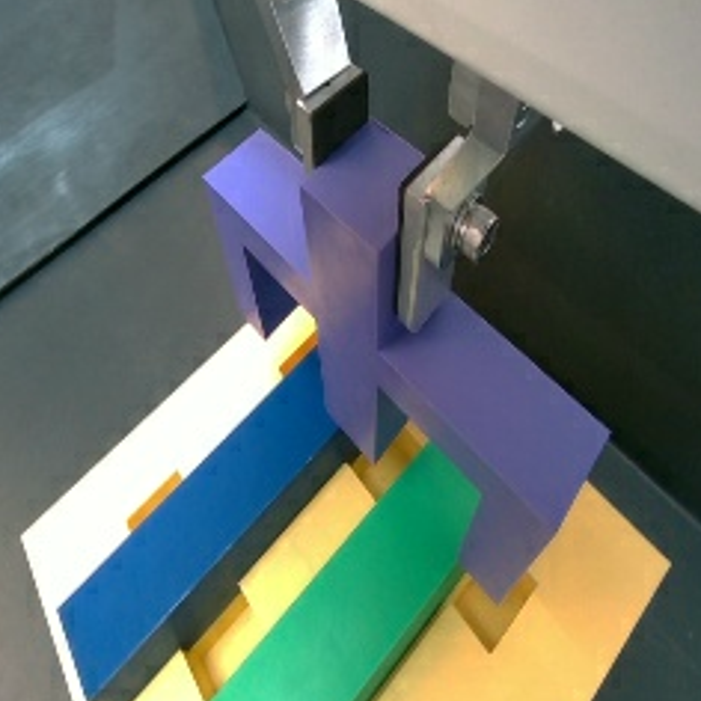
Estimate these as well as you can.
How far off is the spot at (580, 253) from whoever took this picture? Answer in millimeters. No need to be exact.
Approximately 265 millimetres.

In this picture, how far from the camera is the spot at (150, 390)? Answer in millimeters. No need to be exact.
The depth is 345 millimetres.

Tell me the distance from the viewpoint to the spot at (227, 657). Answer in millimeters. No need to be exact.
It's about 229 millimetres away.

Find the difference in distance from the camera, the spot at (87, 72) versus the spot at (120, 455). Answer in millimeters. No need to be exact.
Something like 171 millimetres.

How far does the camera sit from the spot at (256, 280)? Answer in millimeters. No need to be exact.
That's 220 millimetres.

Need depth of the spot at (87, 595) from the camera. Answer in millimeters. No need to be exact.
Close to 199 millimetres.

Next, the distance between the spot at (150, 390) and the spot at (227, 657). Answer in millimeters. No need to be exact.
Just about 173 millimetres.

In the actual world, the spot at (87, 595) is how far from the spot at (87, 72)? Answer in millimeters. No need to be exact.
Roughly 384 millimetres in a straight line.

